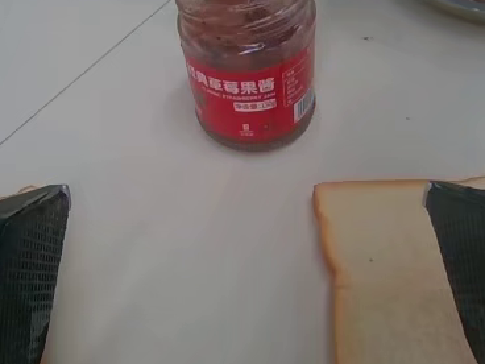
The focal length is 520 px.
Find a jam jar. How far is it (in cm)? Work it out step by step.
Position in the image: (248, 52)
Opposite edges: (184, 56), (313, 38)
Size in pixels = sqrt((313 - 184)^2 + (56 - 38)^2) = 130 px
Real size ≈ 5.2 cm
Depth = focal length * real size / size in pixels = 520 * 5.2 / 130 = 20.8 cm
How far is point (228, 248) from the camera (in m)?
0.212
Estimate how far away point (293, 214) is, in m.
0.217
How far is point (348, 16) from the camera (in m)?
0.293
